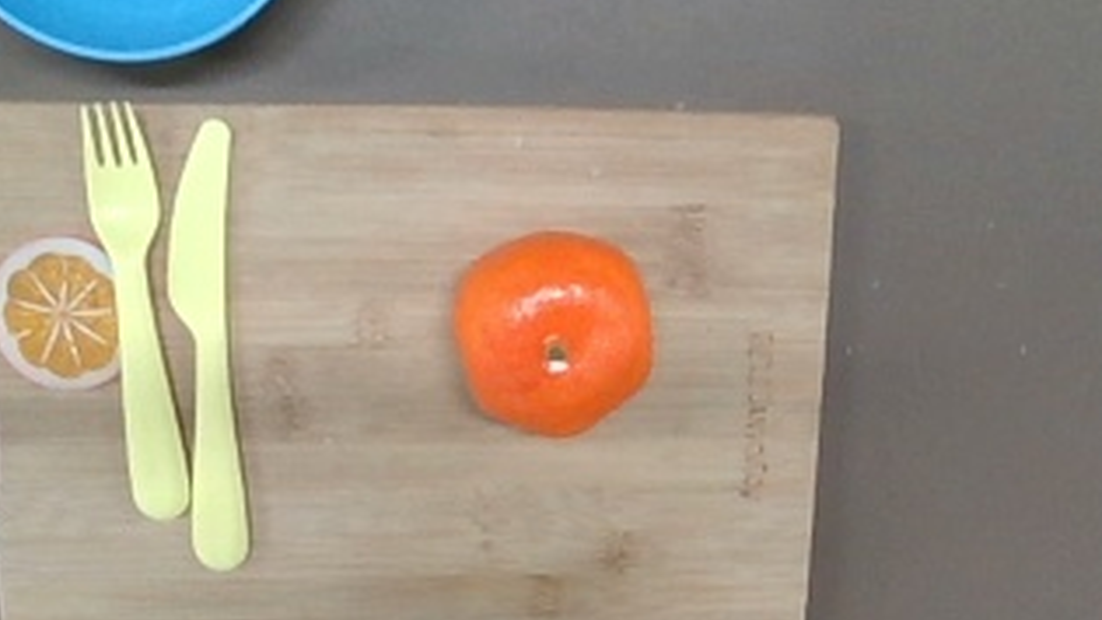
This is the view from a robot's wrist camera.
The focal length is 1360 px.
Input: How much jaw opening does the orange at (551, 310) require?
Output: 6.9 cm
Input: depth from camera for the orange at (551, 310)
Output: 46.9 cm
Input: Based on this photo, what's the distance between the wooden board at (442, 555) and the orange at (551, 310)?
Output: 12.8 cm
